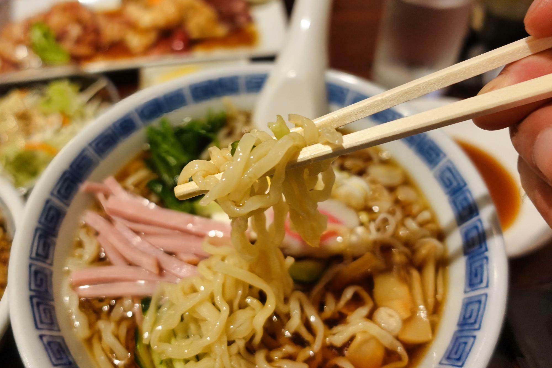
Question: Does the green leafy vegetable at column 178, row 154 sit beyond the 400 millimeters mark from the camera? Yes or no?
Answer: No

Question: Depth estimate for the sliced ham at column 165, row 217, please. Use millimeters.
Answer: 199 millimeters

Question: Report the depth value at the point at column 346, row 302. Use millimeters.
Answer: 189 millimeters

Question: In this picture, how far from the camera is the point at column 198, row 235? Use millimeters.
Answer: 196 millimeters

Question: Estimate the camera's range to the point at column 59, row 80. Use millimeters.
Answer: 288 millimeters

